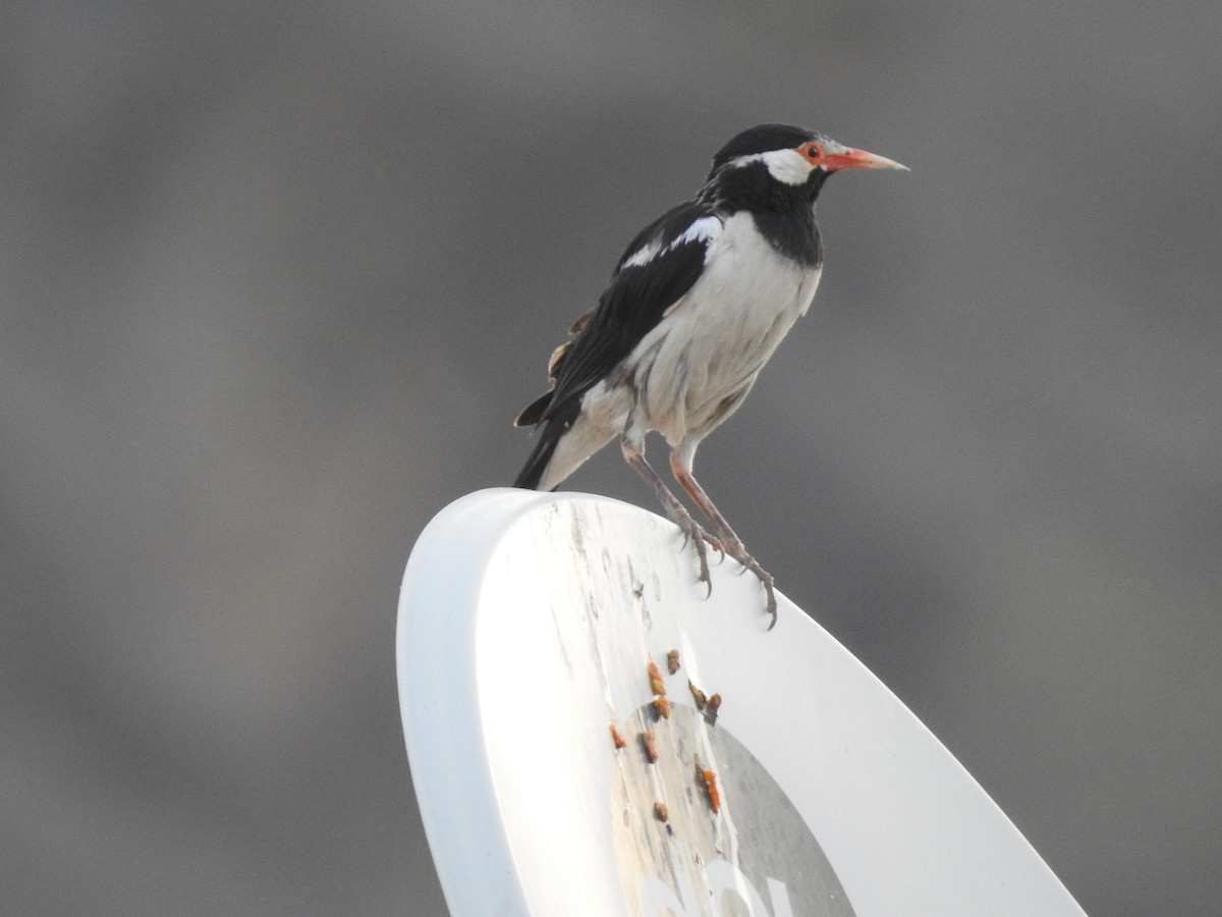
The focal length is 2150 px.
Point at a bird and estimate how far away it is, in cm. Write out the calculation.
Location: (695, 325)
Opposite edges: (555, 487), (804, 130)
Size in pixels = sqrt((804 - 555)^2 + (487 - 130)^2) = 435 px
Physical size: about 18.0 cm
Depth = focal length * physical size / size in pixels = 2150 * 18.0 / 435 = 89.0 cm
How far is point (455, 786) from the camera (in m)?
0.52
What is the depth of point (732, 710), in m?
0.66
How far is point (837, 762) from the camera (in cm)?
67.7
